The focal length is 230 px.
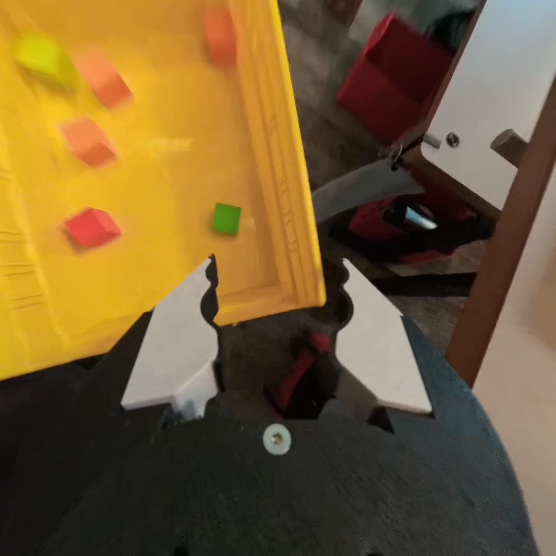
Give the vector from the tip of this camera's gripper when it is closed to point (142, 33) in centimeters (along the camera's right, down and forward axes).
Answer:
(-11.8, -19.9, 5.0)

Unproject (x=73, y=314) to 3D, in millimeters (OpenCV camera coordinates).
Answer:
(-169, 30, 192)

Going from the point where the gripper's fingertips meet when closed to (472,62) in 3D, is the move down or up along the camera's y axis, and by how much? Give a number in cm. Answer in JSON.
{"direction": "up", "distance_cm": 47.8}

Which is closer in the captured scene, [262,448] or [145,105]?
[262,448]

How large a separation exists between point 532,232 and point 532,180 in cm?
5.9

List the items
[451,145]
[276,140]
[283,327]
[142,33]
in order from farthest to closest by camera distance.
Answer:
[283,327] > [451,145] > [142,33] > [276,140]

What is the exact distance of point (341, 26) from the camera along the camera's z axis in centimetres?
131.4

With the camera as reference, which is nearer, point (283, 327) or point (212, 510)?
point (212, 510)

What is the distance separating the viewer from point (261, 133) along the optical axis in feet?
0.680

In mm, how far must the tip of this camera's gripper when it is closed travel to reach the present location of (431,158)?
531

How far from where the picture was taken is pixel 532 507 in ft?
0.617

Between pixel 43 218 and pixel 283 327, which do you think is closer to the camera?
pixel 43 218

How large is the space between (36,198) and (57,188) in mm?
22

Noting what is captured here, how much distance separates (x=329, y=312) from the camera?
1210 millimetres

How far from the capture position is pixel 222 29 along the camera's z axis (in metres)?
0.201

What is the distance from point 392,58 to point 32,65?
1615mm

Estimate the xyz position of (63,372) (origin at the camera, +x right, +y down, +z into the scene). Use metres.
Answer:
(-0.385, 0.169, 0.419)

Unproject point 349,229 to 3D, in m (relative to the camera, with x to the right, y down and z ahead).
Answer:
(0.376, -0.257, 1.228)

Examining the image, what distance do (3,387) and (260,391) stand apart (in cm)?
92.8

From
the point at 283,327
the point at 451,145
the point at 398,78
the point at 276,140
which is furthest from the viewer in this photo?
the point at 398,78

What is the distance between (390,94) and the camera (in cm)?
108.0

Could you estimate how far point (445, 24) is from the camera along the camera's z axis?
1.327 metres

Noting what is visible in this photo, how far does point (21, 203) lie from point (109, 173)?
68 millimetres

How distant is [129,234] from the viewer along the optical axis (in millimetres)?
218

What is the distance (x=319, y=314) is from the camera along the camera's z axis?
120.0cm

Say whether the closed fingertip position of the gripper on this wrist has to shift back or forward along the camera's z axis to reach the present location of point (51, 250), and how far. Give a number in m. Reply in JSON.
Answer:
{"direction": "forward", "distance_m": 0.034}

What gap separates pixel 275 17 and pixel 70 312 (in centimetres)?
26.0
